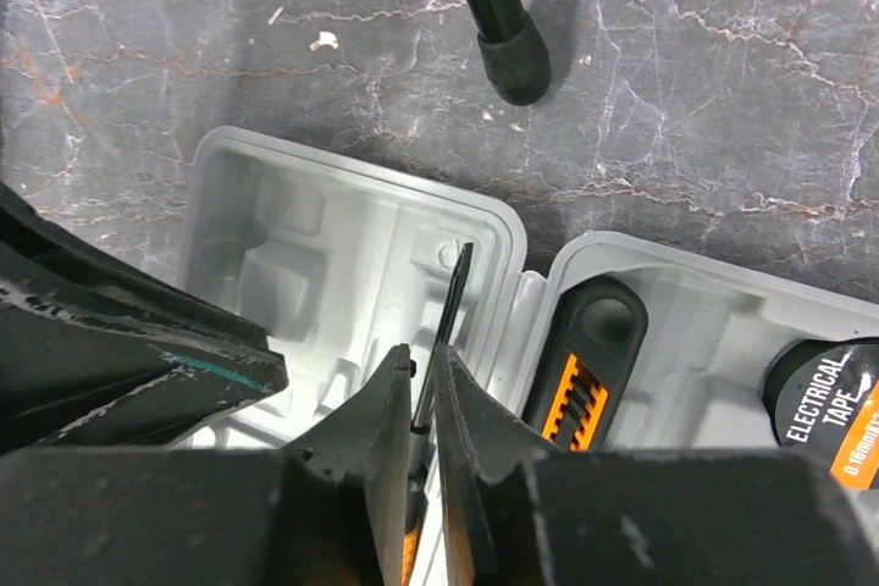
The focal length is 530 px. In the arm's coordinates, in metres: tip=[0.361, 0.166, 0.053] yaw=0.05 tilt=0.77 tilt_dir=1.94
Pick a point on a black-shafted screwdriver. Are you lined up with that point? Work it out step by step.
Black-shafted screwdriver: pixel (451, 297)
Spot straight below the gripper: (450, 331)
Error right in the image ≈ 0.000 m
Error up in the image ≈ 0.012 m
Image right, in the arm's axes = (cos(yaw), sin(yaw)) = (cos(0.05), sin(0.05)) = (0.999, 0.050)
Image up, in the arm's axes = (-sin(yaw), cos(yaw)) = (-0.050, 0.999)
Move = error right × image right + error up × image up = 0.000 × (0.999, 0.050) + 0.012 × (-0.050, 0.999) = (-0.001, 0.012) m
Goal = tip + move = (0.361, 0.166) + (-0.001, 0.012) = (0.360, 0.178) m
Distance to move = √((-0.001)² + 0.012²) = 0.012 m
Lined up (within 0.02 m)? 0.012 < 0.02, so yes
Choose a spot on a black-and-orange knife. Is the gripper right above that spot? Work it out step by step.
Black-and-orange knife: pixel (584, 354)
Spot straight below the gripper: (450, 331)
Error right in the image ≈ 0.043 m
Error up in the image ≈ -0.002 m
Image right, in the arm's axes = (cos(yaw), sin(yaw)) = (cos(0.05), sin(0.05)) = (0.999, 0.050)
Image up, in the arm's axes = (-sin(yaw), cos(yaw)) = (-0.050, 0.999)
Move = error right × image right + error up × image up = 0.043 × (0.999, 0.050) + (-0.002) × (-0.050, 0.999) = (0.043, 0.000) m
Goal = tip + move = (0.361, 0.166) + (0.043, 0.000) = (0.404, 0.166) m
Distance to move = √(0.043² + 0.000²) = 0.043 m
Lined up (within 0.02 m)? 0.043 ≥ 0.02, so no
